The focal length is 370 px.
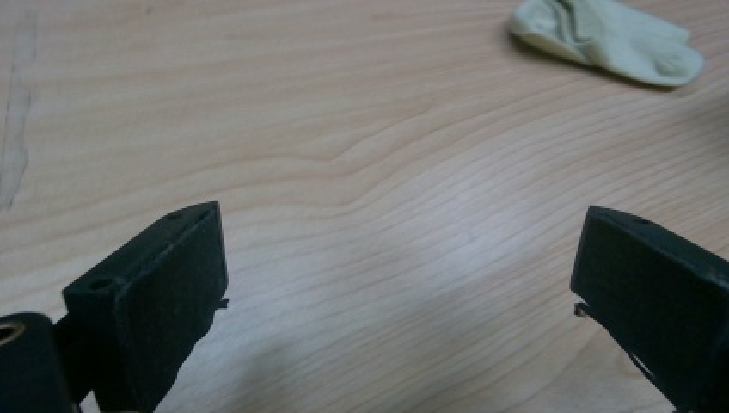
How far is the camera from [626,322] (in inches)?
3.07

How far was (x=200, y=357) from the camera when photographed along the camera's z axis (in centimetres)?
11.0

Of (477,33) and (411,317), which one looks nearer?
(411,317)

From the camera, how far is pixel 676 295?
0.067 meters

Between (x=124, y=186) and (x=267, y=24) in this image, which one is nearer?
(x=124, y=186)

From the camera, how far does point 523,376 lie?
0.372 ft

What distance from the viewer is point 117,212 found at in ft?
0.454

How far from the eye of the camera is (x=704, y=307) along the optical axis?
0.204 ft

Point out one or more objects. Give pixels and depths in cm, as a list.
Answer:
- sock (609,40): 22.1 cm

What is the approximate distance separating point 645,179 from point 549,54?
0.335 ft

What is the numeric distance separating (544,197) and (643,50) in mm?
145

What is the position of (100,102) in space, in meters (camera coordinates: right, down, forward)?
(-0.125, -0.049, 0.174)

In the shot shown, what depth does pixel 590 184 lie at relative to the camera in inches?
6.43

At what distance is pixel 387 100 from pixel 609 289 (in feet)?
0.447

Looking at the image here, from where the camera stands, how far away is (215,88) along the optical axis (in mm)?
186

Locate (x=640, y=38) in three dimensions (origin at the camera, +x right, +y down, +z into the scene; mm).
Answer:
(171, -104, 229)

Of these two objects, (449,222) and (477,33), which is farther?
(477,33)

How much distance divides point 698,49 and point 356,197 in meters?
0.261
